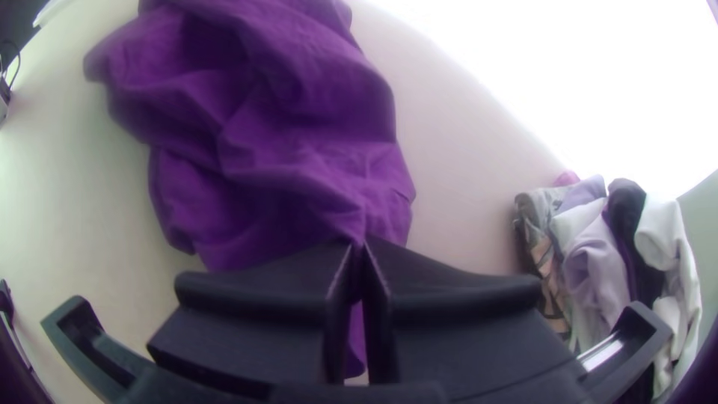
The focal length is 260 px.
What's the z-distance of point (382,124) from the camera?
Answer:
Roughly 17.1 cm.
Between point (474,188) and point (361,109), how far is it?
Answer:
Roughly 16.1 cm.
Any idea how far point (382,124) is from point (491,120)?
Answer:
Roughly 22.8 cm.
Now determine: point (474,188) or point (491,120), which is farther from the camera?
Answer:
Point (491,120).
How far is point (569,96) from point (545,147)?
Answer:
Roughly 22.5 cm.
